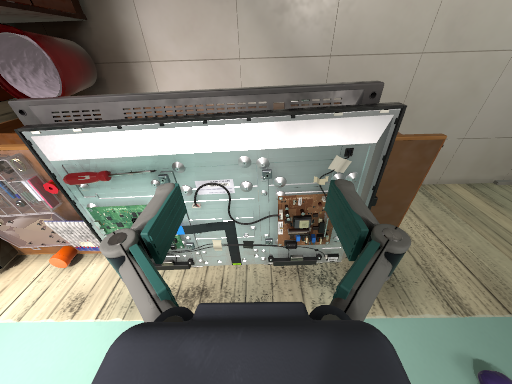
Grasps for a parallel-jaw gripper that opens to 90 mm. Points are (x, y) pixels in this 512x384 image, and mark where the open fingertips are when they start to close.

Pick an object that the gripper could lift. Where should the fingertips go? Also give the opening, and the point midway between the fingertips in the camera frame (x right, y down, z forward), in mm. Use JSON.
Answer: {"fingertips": [[107, 164], [117, 182]], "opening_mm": 41, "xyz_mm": [-293, -38, 412]}

